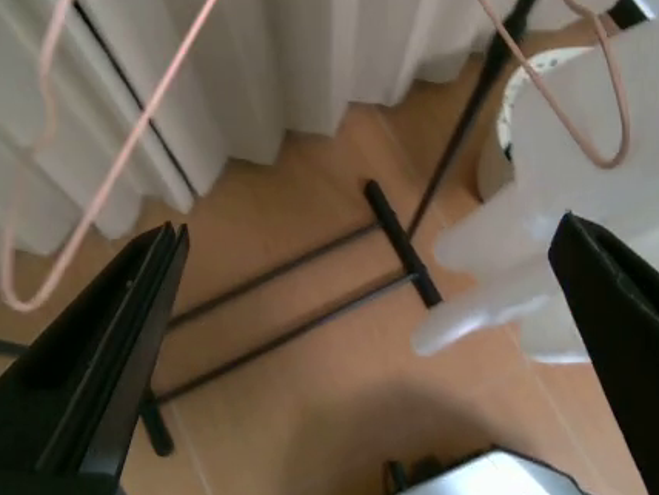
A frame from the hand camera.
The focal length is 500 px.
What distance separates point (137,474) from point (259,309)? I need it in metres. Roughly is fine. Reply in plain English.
The direct distance between point (137,474) and point (259,309) works out to 0.48 m.
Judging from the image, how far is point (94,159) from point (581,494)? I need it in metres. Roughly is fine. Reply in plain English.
Point (94,159) and point (581,494) are 1.19 m apart.
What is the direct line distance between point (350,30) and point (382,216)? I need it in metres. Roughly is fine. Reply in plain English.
Between point (350,30) and point (382,216), the distance is 0.47 m.
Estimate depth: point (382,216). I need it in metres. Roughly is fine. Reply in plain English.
Measured from the camera, point (382,216) is 1.36 m away.
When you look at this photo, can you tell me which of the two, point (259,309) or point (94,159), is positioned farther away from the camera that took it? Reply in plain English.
Between point (259,309) and point (94,159), the more distant from the lens is point (259,309).
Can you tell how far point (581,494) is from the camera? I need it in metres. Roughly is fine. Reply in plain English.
The scene depth at point (581,494) is 0.94 m.
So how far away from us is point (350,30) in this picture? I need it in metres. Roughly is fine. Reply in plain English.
Point (350,30) lies at roughly 1.16 m from the camera.
